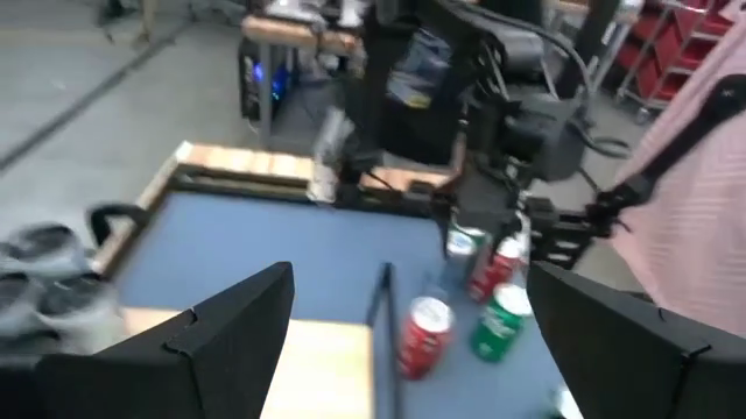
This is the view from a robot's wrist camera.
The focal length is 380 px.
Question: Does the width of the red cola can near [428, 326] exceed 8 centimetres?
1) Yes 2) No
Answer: 2

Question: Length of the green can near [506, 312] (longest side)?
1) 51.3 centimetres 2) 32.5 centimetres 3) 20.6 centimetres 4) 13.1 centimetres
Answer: 4

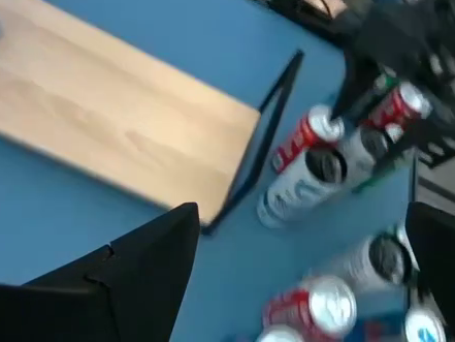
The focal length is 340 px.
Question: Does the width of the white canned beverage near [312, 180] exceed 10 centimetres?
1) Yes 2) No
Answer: 2

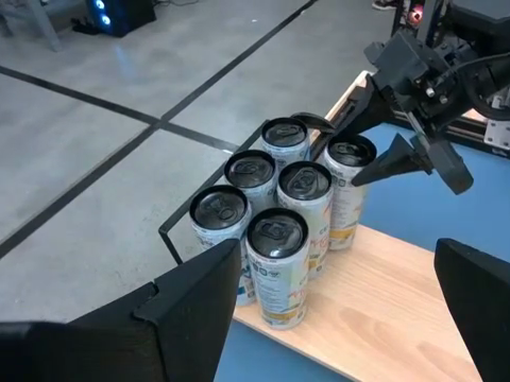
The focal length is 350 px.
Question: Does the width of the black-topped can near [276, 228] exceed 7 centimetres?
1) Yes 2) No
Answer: 2

